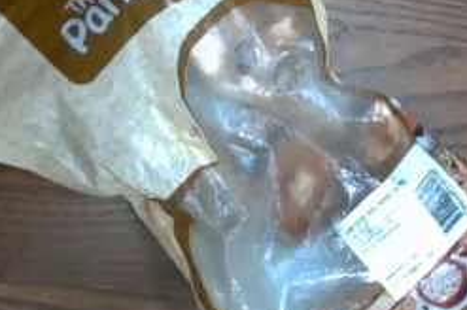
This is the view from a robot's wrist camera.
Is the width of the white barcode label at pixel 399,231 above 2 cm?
Yes.
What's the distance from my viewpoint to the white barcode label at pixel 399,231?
23.2 cm from the camera.
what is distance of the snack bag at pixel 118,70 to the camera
It's roughly 19.9 cm from the lens.
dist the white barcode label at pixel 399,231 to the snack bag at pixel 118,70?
It comes to 11.8 cm.
